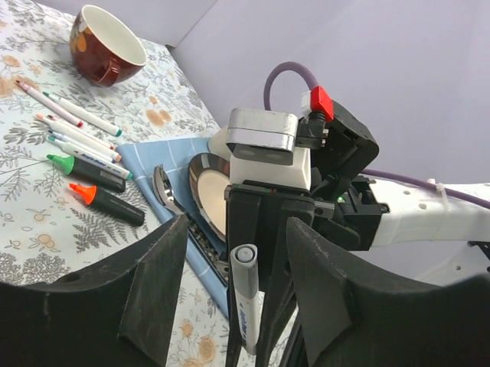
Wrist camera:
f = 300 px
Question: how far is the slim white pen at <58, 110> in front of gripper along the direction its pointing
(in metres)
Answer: 0.24

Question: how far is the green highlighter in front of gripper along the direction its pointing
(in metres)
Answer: 0.16

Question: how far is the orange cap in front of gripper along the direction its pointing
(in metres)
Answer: 0.13

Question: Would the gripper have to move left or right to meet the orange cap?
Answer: left

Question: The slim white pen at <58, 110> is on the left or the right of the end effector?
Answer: left

